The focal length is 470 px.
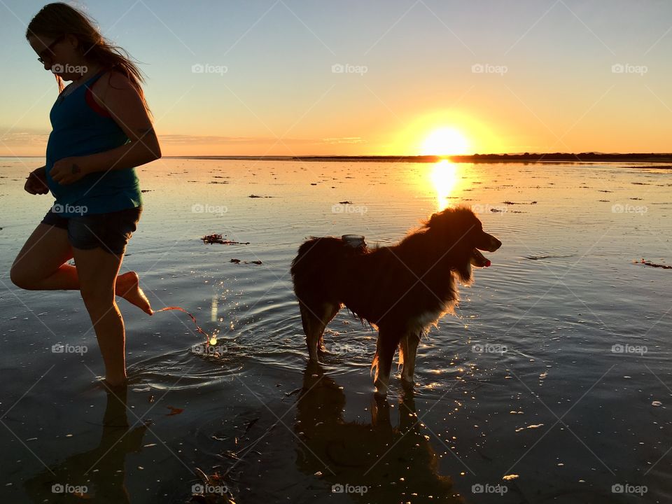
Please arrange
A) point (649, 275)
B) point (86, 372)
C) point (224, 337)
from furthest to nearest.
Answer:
point (649, 275)
point (224, 337)
point (86, 372)

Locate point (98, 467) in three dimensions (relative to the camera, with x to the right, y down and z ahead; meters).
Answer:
(-1.66, 1.50, 3.29)

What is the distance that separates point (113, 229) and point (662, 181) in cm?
3818

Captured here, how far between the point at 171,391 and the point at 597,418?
3.84 m

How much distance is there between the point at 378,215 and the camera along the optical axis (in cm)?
1578

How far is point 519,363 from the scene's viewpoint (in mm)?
5203

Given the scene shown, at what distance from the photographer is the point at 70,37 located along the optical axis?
141 inches

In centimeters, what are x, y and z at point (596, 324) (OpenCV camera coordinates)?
(342, 95, 622)

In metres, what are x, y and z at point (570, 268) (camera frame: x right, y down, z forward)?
(4.55, 0.32, 9.16)

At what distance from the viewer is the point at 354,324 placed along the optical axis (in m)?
6.80

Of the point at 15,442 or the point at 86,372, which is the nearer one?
the point at 15,442

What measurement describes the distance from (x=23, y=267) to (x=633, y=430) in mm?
5113

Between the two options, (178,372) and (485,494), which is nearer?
(485,494)

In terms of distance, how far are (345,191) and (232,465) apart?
21.5 meters

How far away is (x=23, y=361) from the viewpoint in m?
4.85

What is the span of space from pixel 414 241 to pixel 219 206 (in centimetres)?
1397

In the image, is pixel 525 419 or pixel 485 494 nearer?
pixel 485 494

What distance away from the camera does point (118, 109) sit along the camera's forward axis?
354cm

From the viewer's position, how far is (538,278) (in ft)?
27.7

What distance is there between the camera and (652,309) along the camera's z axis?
675cm

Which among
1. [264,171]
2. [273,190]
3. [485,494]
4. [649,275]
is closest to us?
[485,494]

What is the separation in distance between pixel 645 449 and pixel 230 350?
13.4 feet

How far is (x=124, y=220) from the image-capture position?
148 inches
